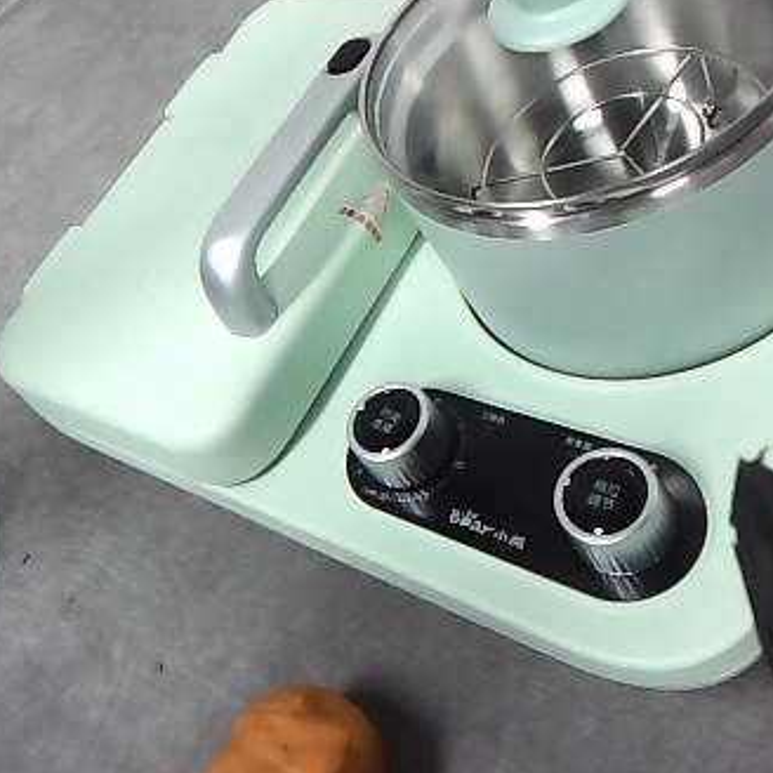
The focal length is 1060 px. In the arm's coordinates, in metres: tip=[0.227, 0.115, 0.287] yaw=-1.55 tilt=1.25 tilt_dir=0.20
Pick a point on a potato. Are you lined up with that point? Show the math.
Potato: pixel (291, 757)
Where the gripper would land if lowered vertically: below the image
Error right in the image ~ -0.133 m
Error up in the image ~ 0.073 m
Image right, in the arm's axes = (cos(yaw), sin(yaw)) = (cos(-1.55), sin(-1.55)) = (0.021, -1.000)
Image up, in the arm's axes = (-sin(yaw), cos(yaw)) = (1.000, 0.021)
Move = error right * image right + error up * image up = -0.133 * (0.021, -1.000) + 0.073 * (1.000, 0.021) = (0.070, 0.135) m
Goal = tip + move = (0.227, 0.115) + (0.070, 0.135) = (0.297, 0.250) m
Length of the move = sqrt(0.070**2 + 0.135**2) = 0.152 m
Lined up (within 0.02 m)? 0.152 >= 0.02, so no
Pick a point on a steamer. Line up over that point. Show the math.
Steamer: pixel (651, 189)
Where the gripper would land if lowered vertically: below the image
Error right in the image ~ 0.033 m
Error up in the image ~ 0.163 m
Image right, in the arm's axes = (cos(yaw), sin(yaw)) = (cos(-1.55), sin(-1.55)) = (0.021, -1.000)
Image up, in the arm's axes = (-sin(yaw), cos(yaw)) = (1.000, 0.021)
Move = error right * image right + error up * image up = 0.033 * (0.021, -1.000) + 0.163 * (1.000, 0.021) = (0.164, -0.030) m
Goal = tip + move = (0.227, 0.115) + (0.164, -0.030) = (0.391, 0.085) m
Length of the move = sqrt(0.164**2 + (-0.030)**2) = 0.167 m
Lined up to begin with (within 0.02 m)? 0.167 >= 0.02, so no
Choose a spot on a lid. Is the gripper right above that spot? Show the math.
Lid: pixel (592, 38)
Where the gripper would land if lowered vertically: below the image
Error right in the image ~ 0.030 m
Error up in the image ~ 0.236 m
Image right, in the arm's axes = (cos(yaw), sin(yaw)) = (cos(-1.55), sin(-1.55)) = (0.021, -1.000)
Image up, in the arm's axes = (-sin(yaw), cos(yaw)) = (1.000, 0.021)
Move = error right * image right + error up * image up = 0.030 * (0.021, -1.000) + 0.236 * (1.000, 0.021) = (0.237, -0.025) m
Goal = tip + move = (0.227, 0.115) + (0.237, -0.025) = (0.464, 0.090) m
Length of the move = sqrt(0.237**2 + (-0.025)**2) = 0.238 m
Lined up (within 0.02 m)? 0.238 >= 0.02, so no
